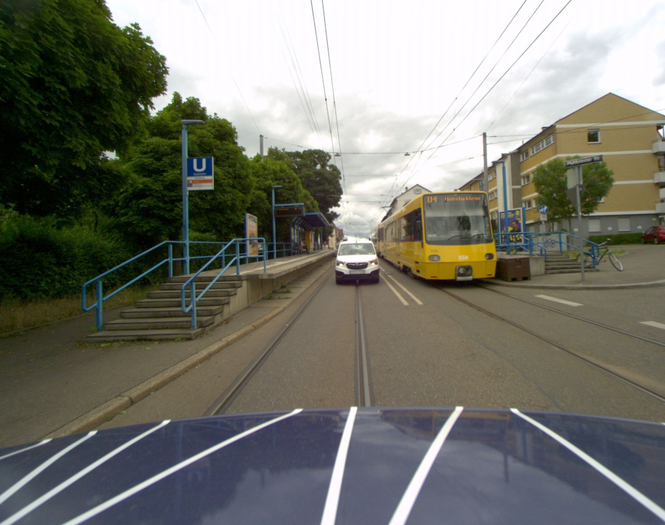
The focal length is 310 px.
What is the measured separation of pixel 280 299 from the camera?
32.5ft

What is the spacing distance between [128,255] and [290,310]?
21.3 ft

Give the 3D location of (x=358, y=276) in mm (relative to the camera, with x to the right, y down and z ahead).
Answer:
(1054, 536, 12050)

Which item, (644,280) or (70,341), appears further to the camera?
(644,280)

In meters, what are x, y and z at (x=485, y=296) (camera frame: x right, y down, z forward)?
(4.68, 1.05, 9.21)

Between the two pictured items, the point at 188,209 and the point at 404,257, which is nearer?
the point at 188,209

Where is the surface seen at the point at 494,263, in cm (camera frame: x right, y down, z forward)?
(551, 4, 1017)

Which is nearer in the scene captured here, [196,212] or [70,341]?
[70,341]

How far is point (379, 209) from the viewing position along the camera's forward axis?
31952mm

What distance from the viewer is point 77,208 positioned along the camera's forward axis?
783cm

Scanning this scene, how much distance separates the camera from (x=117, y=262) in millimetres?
10414

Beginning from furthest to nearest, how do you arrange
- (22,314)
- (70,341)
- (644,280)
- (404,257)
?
(404,257) > (644,280) > (22,314) > (70,341)

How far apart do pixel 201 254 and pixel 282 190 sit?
6.47 meters

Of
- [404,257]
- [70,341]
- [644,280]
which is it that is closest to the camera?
[70,341]

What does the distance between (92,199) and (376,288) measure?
8591 mm

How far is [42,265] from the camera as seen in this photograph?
8.09m

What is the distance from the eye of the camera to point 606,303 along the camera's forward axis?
280 inches

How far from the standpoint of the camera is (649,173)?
85.9 ft

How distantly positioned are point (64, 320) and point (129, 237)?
15.3 feet

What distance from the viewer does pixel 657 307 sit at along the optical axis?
6420 mm

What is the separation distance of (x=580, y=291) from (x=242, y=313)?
30.0 feet

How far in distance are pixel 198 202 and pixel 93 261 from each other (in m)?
3.40

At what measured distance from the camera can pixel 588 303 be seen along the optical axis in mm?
7253
